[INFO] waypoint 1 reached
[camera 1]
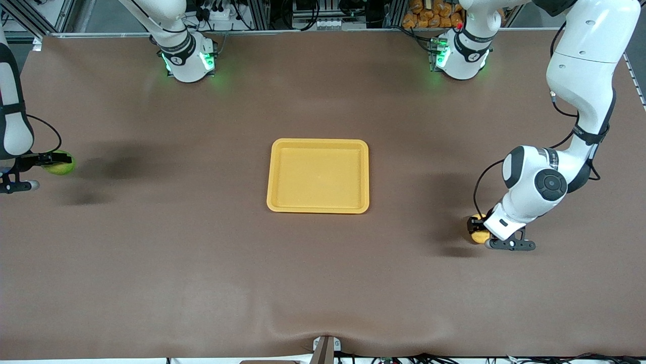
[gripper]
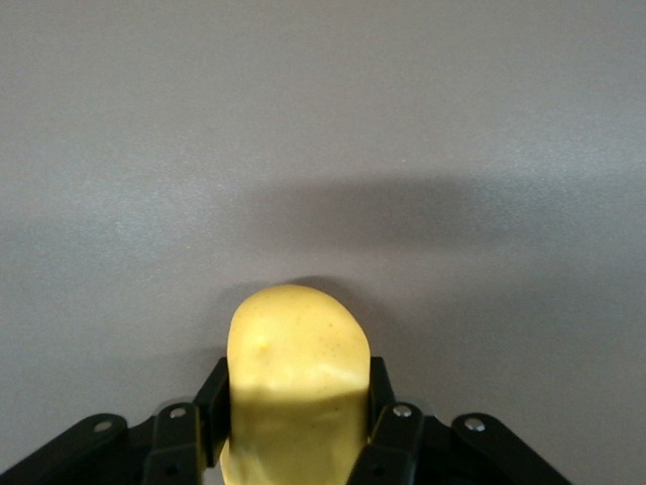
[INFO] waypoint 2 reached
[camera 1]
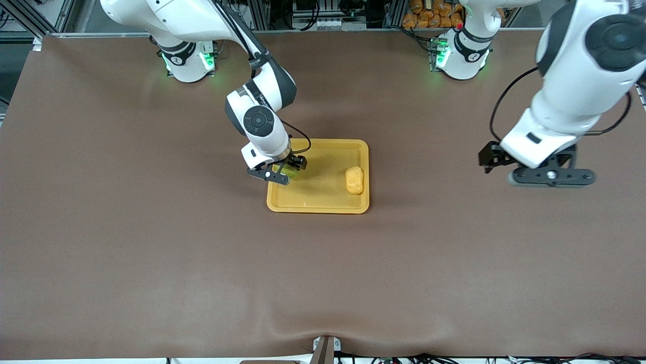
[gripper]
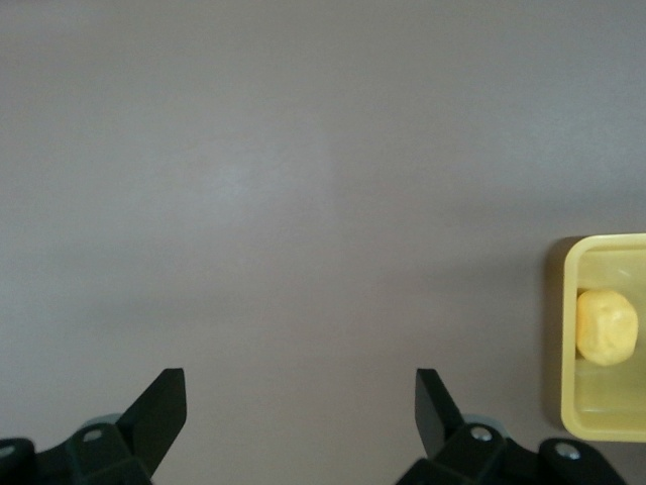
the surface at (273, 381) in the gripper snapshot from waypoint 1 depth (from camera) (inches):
5.1
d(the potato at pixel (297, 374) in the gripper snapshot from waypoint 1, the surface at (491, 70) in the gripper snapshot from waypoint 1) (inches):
5.5
